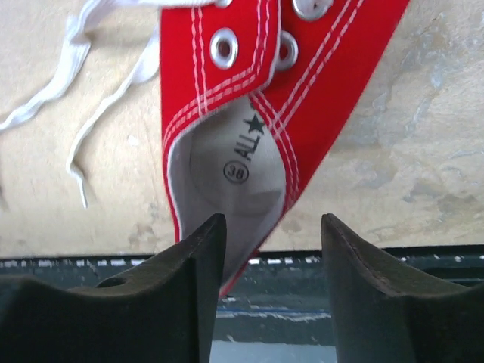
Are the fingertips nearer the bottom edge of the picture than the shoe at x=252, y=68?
Yes.
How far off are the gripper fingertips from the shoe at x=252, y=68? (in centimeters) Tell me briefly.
8 centimetres.
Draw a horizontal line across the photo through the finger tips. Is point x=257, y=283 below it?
Yes.
